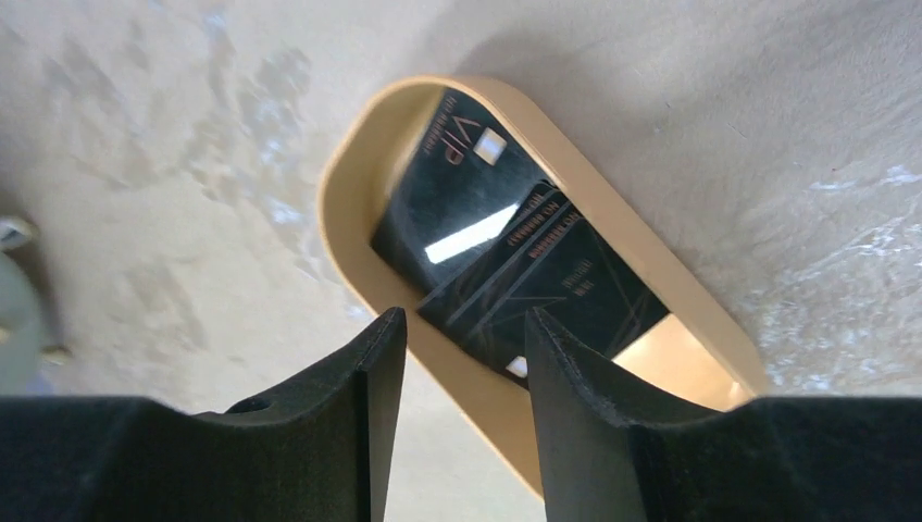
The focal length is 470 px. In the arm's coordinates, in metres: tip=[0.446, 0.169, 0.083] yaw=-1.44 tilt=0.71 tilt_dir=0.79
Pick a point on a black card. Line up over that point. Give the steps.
Black card: pixel (581, 283)
Spot straight below the gripper: (521, 271)
Gap right in the image ≈ 0.023 m
Gap up in the image ≈ -0.004 m
Image right, in the arm's axes = (cos(yaw), sin(yaw)) = (cos(-1.44), sin(-1.44)) = (0.130, -0.991)
Image up, in the arm's axes = (-sin(yaw), cos(yaw)) = (0.991, 0.130)
Move = gap right × image right + gap up × image up = 0.023 × (0.130, -0.991) + (-0.004) × (0.991, 0.130) = (-0.001, -0.023) m
New position = tip + move = (0.446, 0.169) + (-0.001, -0.023) = (0.445, 0.146) m
Distance to move = √((-0.001)² + (-0.023)²) = 0.023 m
Lined up before moving (within 0.02 m)? 0.023 ≥ 0.02, so no
